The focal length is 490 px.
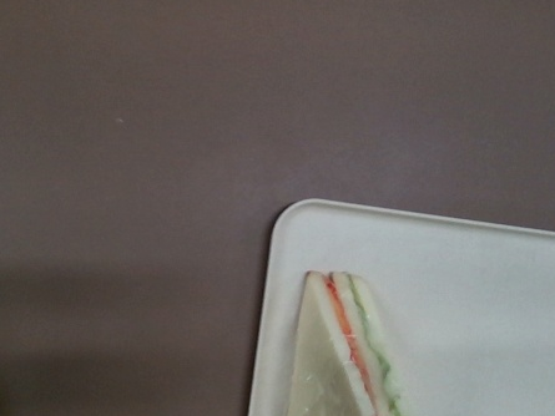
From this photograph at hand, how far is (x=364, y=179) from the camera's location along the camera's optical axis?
0.417 meters

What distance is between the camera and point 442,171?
430mm

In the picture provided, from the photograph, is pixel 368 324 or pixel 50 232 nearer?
pixel 50 232

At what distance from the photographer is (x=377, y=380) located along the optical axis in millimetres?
365

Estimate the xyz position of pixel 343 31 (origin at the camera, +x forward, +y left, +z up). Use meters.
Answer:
(0.420, -0.054, 0.147)

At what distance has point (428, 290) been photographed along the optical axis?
42.0cm

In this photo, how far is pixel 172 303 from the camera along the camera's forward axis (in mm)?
381

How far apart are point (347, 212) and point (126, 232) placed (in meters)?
0.182

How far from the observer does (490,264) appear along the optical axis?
0.432 meters

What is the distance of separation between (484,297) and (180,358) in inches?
10.42

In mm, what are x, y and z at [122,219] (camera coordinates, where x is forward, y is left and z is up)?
(377, 124, -9)

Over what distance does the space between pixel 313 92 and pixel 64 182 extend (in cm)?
21.6

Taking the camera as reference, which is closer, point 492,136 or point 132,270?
point 132,270

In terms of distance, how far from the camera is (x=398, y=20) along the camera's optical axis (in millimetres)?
430

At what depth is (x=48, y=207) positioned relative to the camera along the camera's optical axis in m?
0.367

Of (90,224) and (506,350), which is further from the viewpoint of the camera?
(506,350)

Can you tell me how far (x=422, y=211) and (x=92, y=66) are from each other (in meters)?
0.297

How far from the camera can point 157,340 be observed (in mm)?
378

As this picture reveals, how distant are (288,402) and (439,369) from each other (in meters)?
0.133

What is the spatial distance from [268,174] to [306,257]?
0.074m

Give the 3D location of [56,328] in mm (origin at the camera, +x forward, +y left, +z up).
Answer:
(363, 174, -95)
